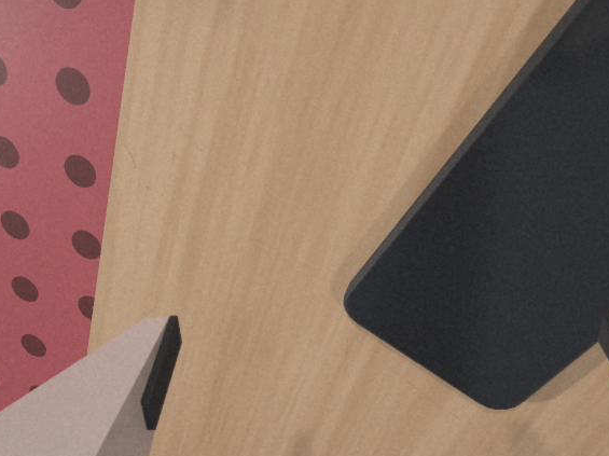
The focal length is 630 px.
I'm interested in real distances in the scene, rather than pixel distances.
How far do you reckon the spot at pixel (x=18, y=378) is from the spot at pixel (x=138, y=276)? 11.3 cm
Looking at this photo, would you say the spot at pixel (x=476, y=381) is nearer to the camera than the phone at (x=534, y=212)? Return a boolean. false
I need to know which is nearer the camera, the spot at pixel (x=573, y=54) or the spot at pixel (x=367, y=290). the spot at pixel (x=573, y=54)
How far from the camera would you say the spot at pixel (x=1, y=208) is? 27.2 cm
